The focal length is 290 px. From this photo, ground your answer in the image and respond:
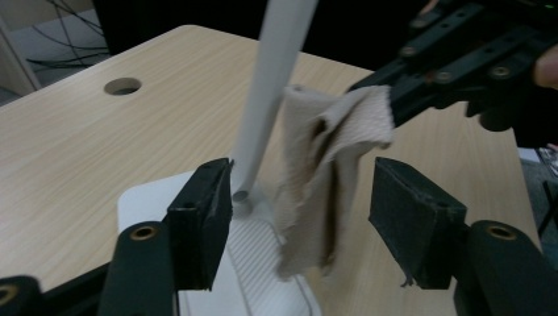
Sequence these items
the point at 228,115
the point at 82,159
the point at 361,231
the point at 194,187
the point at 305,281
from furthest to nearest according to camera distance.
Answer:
1. the point at 228,115
2. the point at 82,159
3. the point at 361,231
4. the point at 305,281
5. the point at 194,187

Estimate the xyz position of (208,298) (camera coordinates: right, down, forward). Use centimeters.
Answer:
(-4.8, 9.5, 19.4)

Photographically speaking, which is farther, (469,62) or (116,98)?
(116,98)

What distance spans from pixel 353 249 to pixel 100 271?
0.703 ft

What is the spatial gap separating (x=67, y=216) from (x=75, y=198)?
2.1cm

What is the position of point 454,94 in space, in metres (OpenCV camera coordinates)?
(0.089, -0.033, 0.143)

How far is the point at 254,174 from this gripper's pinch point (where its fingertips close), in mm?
107

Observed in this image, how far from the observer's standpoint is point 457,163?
33.4cm

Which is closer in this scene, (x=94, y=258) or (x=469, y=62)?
(x=469, y=62)

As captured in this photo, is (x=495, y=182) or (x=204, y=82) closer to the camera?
(x=495, y=182)

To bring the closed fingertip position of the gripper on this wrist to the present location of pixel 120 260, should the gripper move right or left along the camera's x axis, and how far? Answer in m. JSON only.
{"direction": "left", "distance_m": 0.043}

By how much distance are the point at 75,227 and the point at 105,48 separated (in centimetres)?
199.4

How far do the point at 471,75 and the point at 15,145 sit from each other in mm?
415

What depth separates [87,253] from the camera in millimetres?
226

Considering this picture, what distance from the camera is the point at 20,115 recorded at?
34.3 cm

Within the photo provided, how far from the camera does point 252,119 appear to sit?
0.19 meters

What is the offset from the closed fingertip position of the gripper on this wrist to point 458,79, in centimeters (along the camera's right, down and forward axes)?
(7.8, -4.6, 2.5)

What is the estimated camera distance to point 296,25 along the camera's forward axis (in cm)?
15.1

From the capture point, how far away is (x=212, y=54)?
19.39 inches

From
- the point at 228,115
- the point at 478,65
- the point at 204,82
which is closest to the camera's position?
the point at 478,65

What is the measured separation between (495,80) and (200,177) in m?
0.14

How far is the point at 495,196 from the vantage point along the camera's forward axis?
301 millimetres

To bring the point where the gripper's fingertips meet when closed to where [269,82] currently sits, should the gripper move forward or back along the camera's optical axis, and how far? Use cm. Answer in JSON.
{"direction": "forward", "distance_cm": 5.9}

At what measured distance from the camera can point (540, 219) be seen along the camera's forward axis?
3.461 feet

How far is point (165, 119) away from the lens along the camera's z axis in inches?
14.03

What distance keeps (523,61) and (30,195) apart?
0.37 m

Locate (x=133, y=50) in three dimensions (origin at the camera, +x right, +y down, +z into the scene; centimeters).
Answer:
(-24.9, -18.4, 48.6)
